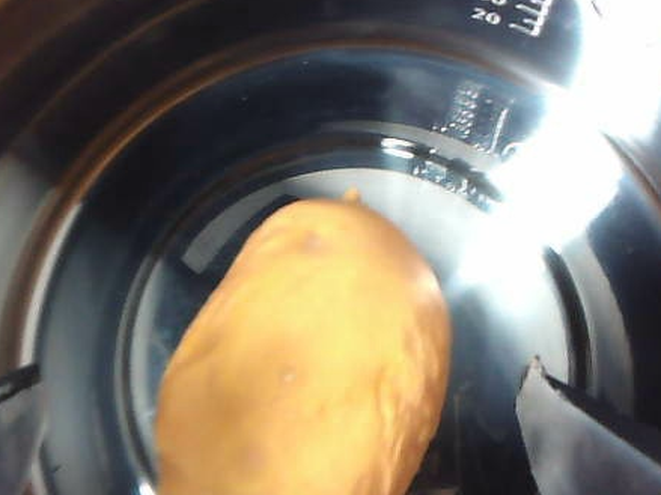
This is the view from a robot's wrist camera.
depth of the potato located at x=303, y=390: 13.3 cm.
